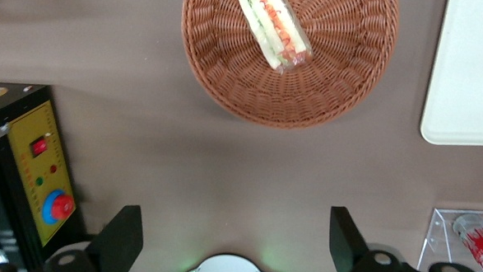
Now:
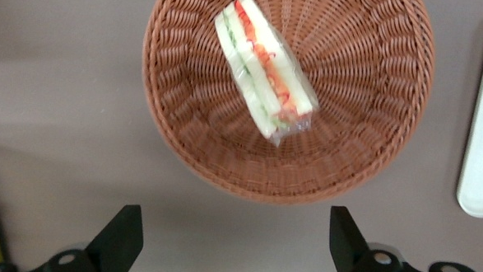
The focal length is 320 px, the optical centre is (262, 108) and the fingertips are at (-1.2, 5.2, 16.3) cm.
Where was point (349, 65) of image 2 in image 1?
[337, 22]
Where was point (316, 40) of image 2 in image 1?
[311, 3]
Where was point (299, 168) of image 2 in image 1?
[298, 102]
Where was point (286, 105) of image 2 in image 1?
[287, 46]
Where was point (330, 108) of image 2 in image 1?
[322, 56]
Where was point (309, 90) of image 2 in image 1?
[305, 38]
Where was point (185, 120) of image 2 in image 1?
[211, 64]
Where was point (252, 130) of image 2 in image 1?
[261, 74]
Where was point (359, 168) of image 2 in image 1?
[342, 101]
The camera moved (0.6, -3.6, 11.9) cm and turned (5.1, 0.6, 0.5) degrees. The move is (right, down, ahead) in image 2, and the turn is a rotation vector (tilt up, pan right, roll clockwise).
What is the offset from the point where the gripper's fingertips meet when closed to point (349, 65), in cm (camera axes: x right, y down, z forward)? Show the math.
Match in image 1: (337, 22)
Lens distortion: small
Without the rotation = (337, 22) rotated by (-5.1, -0.6, -0.5) degrees = (331, 51)
Parallax in x = 331 - 349 = -18 px
Pixels from centre = 331 - 262 = 69 px
Depth = (focal length * move right - pixels from centre * move ahead) / parallax = (320 * 0.6 - 69 * 11.9) / (-18) = (192 - 821.1) / (-18) = -629.1 / (-18) = 35.0 cm
Right of the camera = (x - centre x) * depth / focal length = (349 - 262) * 35.0 / 320 = 9.5 cm
Down from the camera = (y - centre y) * depth / focal length = (65 - 108) * 35.0 / 320 = -4.7 cm
Offset = (right, down, depth) - fingertips = (9.5, -4.7, 35.0) - (-1.2, 5.2, 16.3) = (10.7, -9.9, 18.7) cm
Between the fingers? no
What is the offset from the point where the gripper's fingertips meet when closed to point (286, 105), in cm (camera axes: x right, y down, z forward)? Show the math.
Match in image 1: (287, 46)
Lens distortion: small
Without the rotation = (287, 46) rotated by (-5.1, -0.6, -0.5) degrees = (283, 75)
Parallax in y = 75 - 105 = -30 px
Pixels from centre = 75 - 108 = -33 px
Depth = (focal length * move down - pixels from centre * move ahead) / parallax = (320 * (-3.6) - (-33) * 11.9) / (-30) = (-1152 - (-392.7)) / (-30) = -759.3 / (-30) = 25.3 cm
Right of the camera = (x - centre x) * depth / focal length = (286 - 262) * 25.3 / 320 = 1.9 cm
Down from the camera = (y - centre y) * depth / focal length = (105 - 108) * 25.3 / 320 = -0.2 cm
Offset = (right, down, depth) - fingertips = (1.9, -0.2, 25.3) - (-1.2, 5.2, 16.3) = (3.1, -5.4, 9.0) cm
Between the fingers? no
